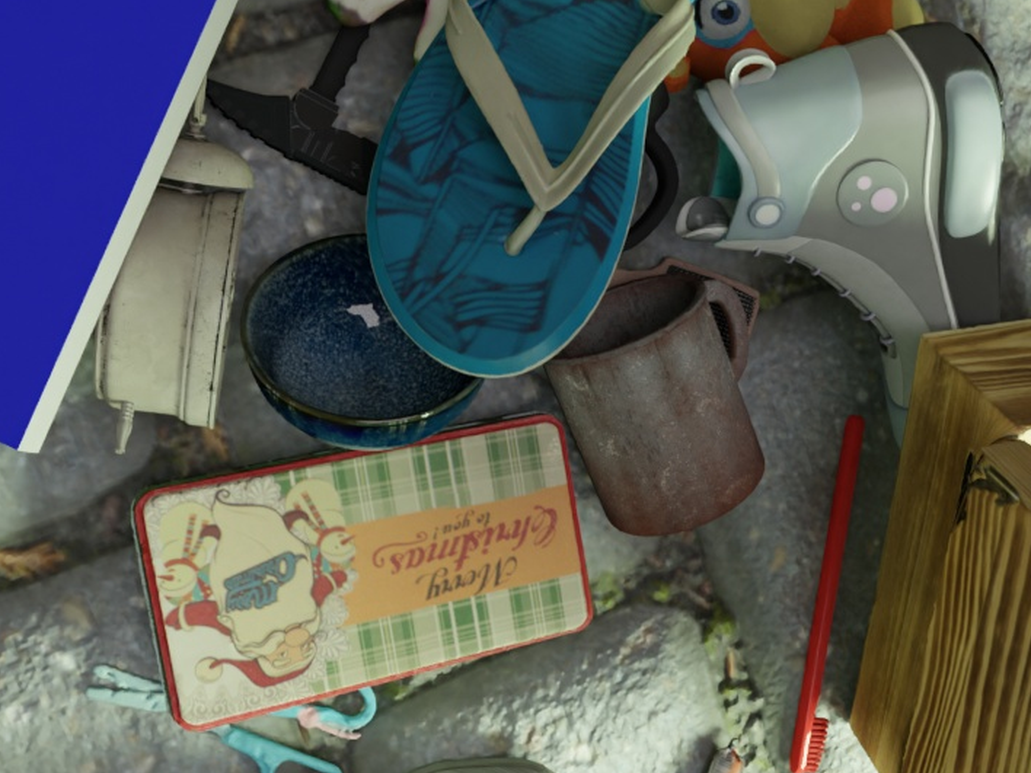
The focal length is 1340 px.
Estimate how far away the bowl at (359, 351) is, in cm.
62.1
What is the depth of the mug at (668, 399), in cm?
67.9
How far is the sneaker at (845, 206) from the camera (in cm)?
69.7
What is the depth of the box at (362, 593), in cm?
64.3
